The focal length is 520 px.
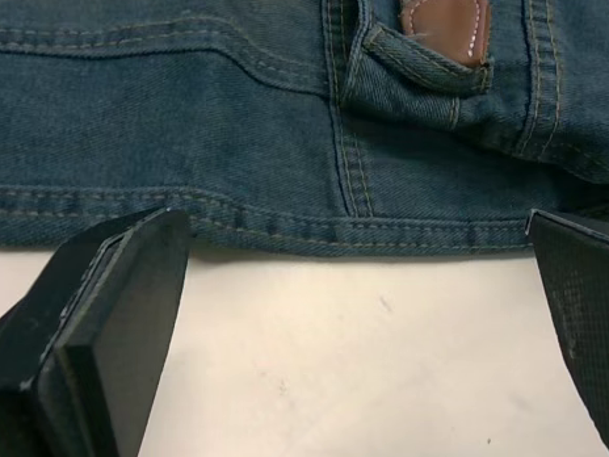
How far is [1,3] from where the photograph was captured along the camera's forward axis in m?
0.159

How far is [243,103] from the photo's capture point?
158mm

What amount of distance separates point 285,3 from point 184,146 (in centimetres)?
7.0

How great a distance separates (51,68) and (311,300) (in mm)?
101

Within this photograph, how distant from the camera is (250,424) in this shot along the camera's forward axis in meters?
0.132

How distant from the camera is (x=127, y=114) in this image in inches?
5.88

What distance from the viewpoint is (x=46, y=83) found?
0.150 meters

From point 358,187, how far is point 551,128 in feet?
0.205

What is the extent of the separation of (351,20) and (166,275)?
0.128 metres

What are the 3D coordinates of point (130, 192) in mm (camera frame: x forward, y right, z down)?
(140, -46, -10)

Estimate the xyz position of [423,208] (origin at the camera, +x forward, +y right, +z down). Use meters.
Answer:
(0.164, 0.038, -0.006)

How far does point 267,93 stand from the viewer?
164 millimetres

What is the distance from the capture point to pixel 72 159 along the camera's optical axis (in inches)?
5.58

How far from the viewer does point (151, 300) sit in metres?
0.080

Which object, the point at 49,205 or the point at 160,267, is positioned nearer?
the point at 160,267

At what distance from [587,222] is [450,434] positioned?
76 millimetres

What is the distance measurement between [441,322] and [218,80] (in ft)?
0.323

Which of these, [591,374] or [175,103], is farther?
[175,103]

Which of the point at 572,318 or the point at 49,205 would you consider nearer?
the point at 572,318

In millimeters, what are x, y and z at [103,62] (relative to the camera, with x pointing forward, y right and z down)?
(156, -60, -50)

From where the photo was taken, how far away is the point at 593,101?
159 millimetres
